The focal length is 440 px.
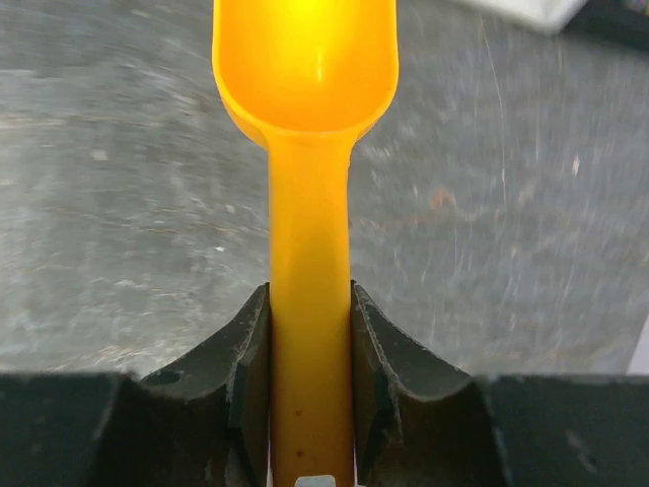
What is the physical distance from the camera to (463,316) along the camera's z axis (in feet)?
1.07

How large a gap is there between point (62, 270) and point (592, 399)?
0.816 ft

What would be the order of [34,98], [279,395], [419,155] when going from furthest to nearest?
[419,155], [34,98], [279,395]

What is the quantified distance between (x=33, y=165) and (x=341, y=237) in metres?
0.18

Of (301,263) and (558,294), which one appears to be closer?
(301,263)

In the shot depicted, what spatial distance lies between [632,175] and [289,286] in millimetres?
371

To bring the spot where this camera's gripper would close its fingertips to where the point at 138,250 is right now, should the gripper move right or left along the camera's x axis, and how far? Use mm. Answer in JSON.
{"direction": "left", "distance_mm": 98}

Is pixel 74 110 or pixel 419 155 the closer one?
pixel 74 110

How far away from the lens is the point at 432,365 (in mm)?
82

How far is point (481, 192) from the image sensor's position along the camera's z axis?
31.3 centimetres

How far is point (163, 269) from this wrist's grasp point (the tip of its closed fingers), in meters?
0.13

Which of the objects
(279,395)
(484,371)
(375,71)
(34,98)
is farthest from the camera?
(484,371)

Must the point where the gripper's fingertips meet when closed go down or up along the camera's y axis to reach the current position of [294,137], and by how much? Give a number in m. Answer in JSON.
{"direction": "up", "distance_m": 0.047}

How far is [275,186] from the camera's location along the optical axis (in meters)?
0.12

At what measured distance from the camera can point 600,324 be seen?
38.4cm

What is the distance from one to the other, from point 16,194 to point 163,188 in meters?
0.07

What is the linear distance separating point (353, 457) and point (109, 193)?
0.19 m

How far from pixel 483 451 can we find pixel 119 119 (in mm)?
237

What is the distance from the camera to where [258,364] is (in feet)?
0.30

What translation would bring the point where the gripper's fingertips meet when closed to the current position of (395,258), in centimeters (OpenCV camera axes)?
(5.2, -0.7, 14.7)

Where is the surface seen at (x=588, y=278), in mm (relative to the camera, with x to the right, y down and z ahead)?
(220, 29, 368)

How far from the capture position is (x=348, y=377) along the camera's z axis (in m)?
0.12

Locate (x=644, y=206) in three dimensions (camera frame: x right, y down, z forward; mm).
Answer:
(274, -32, 378)

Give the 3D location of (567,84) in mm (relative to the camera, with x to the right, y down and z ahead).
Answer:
(179, -117, 325)

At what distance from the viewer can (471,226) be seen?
31.5 centimetres

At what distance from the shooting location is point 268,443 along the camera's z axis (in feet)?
0.36
